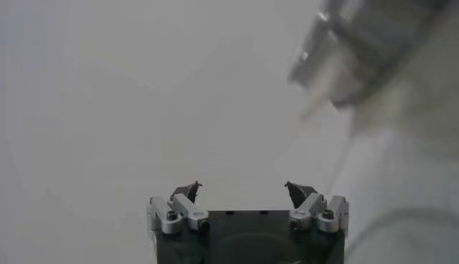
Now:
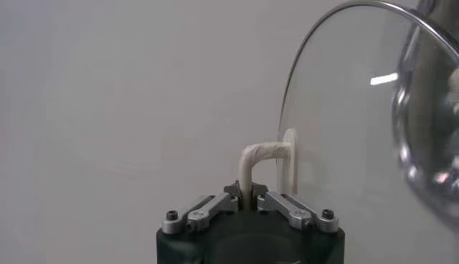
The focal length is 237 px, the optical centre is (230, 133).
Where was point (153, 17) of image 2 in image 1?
out of view
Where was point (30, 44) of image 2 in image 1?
out of view
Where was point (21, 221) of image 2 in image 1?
out of view
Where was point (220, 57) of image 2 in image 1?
out of view
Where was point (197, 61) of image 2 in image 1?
out of view
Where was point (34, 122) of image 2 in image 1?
out of view
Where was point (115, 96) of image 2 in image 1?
out of view
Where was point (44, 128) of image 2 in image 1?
out of view
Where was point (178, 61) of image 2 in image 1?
out of view
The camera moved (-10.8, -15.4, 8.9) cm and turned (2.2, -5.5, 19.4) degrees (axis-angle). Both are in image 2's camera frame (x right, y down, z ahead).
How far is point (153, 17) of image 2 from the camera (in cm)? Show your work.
In image 1: out of view, so can't triangulate
Depth ≈ 53.4 cm
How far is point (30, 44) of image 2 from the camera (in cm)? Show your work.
In image 1: out of view, so can't triangulate
Depth ≈ 55.2 cm
